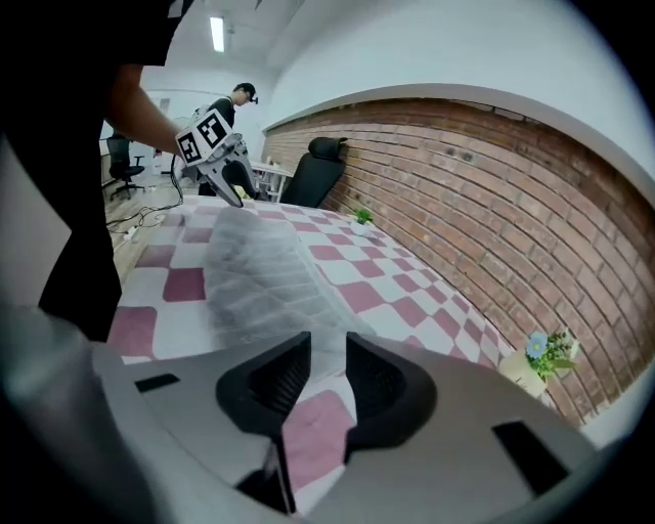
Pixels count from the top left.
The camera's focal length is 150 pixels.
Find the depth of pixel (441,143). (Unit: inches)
18.1
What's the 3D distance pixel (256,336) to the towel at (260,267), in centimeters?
13.0
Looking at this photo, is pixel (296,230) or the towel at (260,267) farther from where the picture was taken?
pixel (296,230)
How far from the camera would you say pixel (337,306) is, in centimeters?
23.7
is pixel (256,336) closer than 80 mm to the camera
No.
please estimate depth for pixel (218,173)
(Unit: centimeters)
24.7
